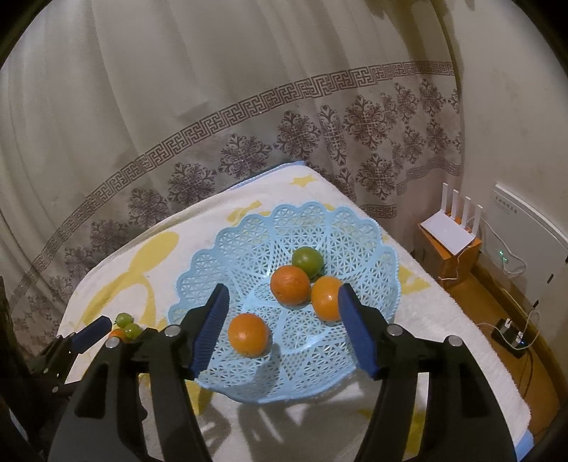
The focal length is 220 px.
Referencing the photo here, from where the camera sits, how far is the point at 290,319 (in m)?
0.20

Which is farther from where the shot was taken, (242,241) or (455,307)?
(242,241)

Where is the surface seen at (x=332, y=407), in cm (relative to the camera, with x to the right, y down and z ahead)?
(3.9, 13.3, 12.6)

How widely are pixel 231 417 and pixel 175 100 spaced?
58.3cm

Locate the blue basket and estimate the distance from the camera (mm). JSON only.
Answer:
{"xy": [354, 226], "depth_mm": 214}

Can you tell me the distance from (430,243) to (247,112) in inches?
32.03

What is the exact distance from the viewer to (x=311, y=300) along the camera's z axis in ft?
0.63

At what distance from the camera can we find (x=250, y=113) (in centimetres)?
46.9

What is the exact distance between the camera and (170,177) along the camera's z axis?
0.50 metres

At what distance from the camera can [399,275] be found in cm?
19.5

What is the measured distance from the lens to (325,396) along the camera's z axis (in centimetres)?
13.4

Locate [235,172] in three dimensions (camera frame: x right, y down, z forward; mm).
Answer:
(-124, -161, 561)

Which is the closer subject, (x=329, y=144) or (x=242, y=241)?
(x=242, y=241)

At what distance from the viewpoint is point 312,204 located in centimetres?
25.0

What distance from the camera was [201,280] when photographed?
9.12 inches

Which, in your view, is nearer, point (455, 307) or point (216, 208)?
point (455, 307)

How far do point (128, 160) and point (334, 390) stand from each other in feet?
2.02

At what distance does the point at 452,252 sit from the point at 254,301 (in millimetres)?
781
